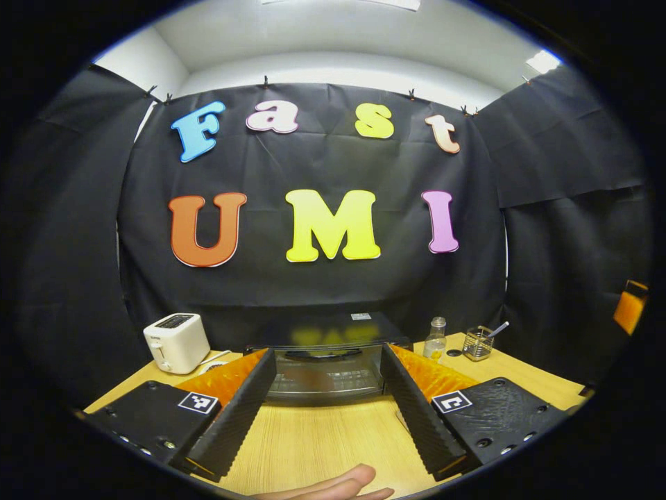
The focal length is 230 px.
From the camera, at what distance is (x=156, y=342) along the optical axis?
0.366 metres

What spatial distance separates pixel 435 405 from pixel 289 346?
1.104ft

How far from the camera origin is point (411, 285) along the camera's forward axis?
74.8cm

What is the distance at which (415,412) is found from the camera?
0.216ft

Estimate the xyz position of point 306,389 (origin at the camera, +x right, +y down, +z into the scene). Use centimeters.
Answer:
(-5.4, 32.3, 36.9)

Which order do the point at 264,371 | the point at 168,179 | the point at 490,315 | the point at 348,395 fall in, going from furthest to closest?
the point at 490,315 > the point at 168,179 > the point at 348,395 > the point at 264,371

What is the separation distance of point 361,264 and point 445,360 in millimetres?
446

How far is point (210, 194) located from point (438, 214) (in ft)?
2.788

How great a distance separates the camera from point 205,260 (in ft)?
2.125

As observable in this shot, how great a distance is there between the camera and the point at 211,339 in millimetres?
624

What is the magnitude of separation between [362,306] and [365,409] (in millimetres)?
409

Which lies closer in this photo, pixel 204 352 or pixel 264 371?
pixel 264 371

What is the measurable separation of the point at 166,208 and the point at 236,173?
0.990 feet

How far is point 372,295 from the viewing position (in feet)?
2.398

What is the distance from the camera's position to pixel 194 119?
66.5 cm

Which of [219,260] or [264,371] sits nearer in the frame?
[264,371]

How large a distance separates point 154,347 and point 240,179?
2.173 ft

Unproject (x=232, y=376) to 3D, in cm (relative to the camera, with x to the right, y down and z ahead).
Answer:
(-5.4, 7.7, 9.2)

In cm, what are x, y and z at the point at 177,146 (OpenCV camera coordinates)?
(-62.4, -47.7, 64.0)

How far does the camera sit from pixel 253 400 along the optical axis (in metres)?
0.085

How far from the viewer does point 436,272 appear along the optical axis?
77.8 cm

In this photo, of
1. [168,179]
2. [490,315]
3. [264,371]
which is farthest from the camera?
[490,315]

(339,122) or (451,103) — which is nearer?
(339,122)
